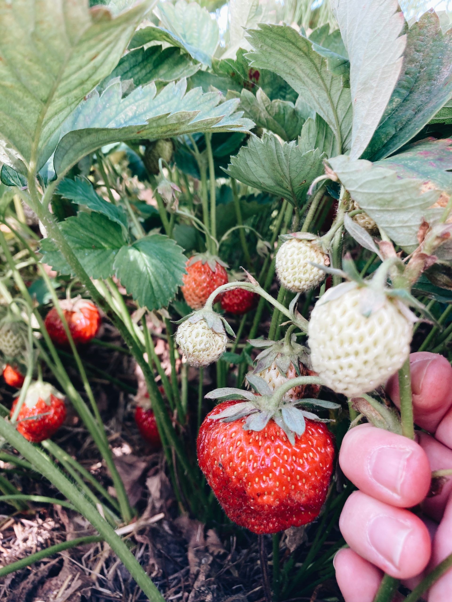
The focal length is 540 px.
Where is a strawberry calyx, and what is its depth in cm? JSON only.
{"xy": [269, 406], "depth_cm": 17.1}
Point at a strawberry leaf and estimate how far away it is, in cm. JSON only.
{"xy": [304, 75], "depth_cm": 16.9}
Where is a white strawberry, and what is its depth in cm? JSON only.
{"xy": [358, 338], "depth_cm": 12.3}
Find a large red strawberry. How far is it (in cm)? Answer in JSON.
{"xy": [265, 464], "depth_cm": 17.0}
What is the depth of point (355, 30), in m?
0.146
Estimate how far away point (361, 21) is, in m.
0.144
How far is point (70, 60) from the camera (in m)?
0.140
